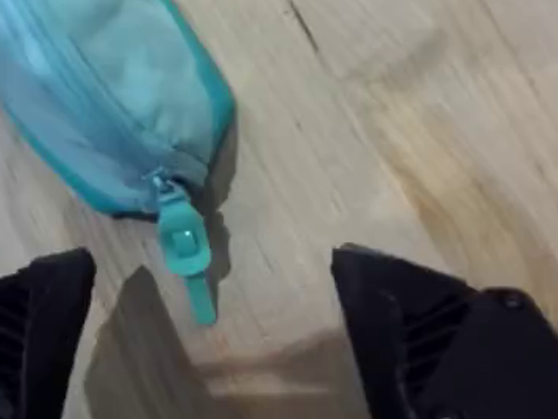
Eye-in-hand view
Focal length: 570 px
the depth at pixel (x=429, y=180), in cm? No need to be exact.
The camera is 23 centimeters from pixel (x=429, y=180).

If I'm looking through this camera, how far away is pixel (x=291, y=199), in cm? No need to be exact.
Estimated at 24 centimeters.

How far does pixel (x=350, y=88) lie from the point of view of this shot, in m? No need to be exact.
That's 0.24 meters.

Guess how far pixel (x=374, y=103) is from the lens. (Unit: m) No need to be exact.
About 0.24 meters.

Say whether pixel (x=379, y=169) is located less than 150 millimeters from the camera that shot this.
no

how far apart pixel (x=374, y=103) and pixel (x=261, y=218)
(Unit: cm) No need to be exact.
My estimate is 7 centimeters.

